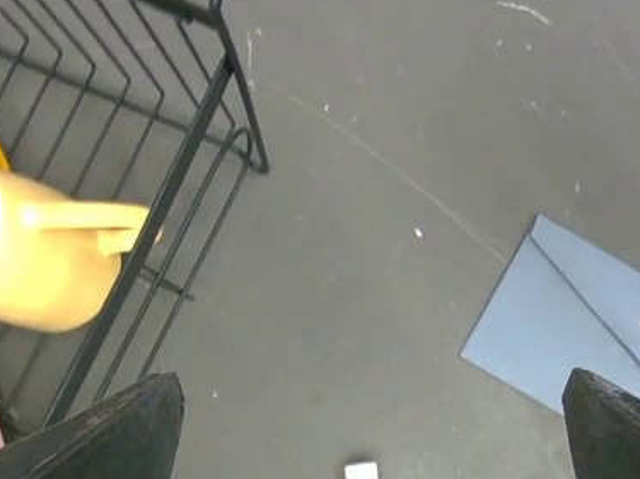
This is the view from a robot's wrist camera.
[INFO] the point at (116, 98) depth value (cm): 46.7
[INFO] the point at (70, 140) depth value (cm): 46.5
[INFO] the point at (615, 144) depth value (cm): 45.4
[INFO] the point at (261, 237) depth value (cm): 44.8
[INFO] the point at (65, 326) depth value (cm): 41.0
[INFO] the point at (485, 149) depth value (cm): 45.7
